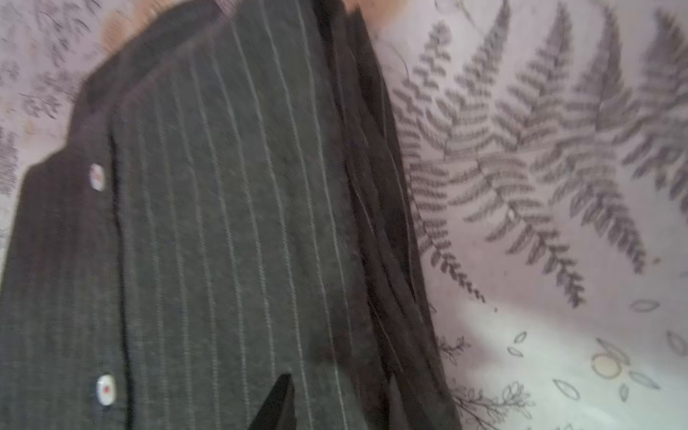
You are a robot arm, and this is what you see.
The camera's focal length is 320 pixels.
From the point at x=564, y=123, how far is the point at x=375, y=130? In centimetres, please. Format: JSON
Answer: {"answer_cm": 6.6}
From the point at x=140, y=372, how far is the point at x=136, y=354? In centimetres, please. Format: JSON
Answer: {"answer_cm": 0.9}
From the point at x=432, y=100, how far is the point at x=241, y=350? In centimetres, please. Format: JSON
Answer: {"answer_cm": 11.8}
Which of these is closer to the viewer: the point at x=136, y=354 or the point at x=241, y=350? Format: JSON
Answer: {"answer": "point at x=241, y=350"}
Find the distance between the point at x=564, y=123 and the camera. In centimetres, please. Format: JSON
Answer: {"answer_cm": 11.1}
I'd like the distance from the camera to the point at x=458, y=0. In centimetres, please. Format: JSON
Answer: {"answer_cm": 12.5}
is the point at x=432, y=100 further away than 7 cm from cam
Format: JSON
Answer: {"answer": true}
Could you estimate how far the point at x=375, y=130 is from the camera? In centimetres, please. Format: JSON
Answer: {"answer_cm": 12.5}
